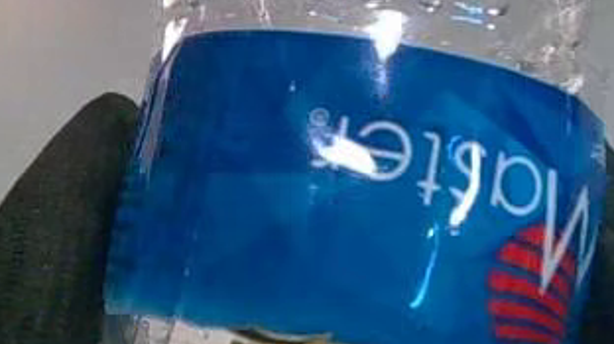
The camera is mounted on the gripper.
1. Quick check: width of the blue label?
2.4 cm
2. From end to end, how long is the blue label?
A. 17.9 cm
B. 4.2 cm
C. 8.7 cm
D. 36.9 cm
B
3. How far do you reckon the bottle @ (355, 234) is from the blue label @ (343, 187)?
0.4 cm
